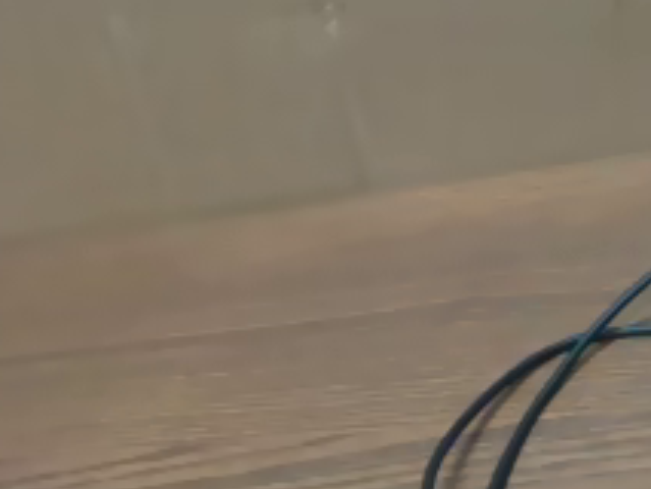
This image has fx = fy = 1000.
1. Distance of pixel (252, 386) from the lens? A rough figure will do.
In this image, the depth of pixel (252, 386) is roughly 49 cm.
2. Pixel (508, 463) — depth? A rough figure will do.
Seen from the camera, pixel (508, 463) lies at a depth of 39 cm.
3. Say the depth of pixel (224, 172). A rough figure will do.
The distance between the camera and pixel (224, 172) comes out to 69 cm.
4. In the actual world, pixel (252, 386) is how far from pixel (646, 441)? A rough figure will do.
From pixel (252, 386) to pixel (646, 441) it is 19 cm.
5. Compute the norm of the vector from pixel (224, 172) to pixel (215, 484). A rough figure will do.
Pixel (224, 172) and pixel (215, 484) sit about 30 cm from each other.
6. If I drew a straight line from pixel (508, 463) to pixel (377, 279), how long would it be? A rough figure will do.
The distance from pixel (508, 463) to pixel (377, 279) is 18 cm.
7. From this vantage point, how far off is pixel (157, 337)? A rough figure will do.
Pixel (157, 337) sits 56 cm from the camera.
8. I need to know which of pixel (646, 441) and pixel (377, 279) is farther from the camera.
Between pixel (646, 441) and pixel (377, 279), the object deeper in the scene is pixel (377, 279).
